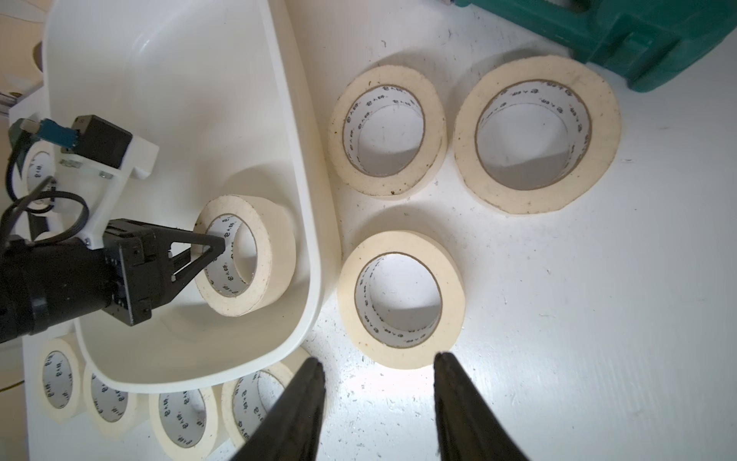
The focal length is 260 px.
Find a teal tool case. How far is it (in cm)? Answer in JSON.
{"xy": [646, 39], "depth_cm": 17.3}
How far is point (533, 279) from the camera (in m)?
0.232
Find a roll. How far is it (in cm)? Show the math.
Location: (554, 82)
Endpoints: (528, 58), (546, 211)
Apparent size = sqrt((546 - 528)**2 + (211 - 58)**2) = 154 px
True size ~ 11.3 cm
Distance from the camera = focal length * true size / apparent size = 260 * 11.3 / 154 = 19.1 cm
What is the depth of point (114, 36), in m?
0.364
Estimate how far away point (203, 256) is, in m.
0.273
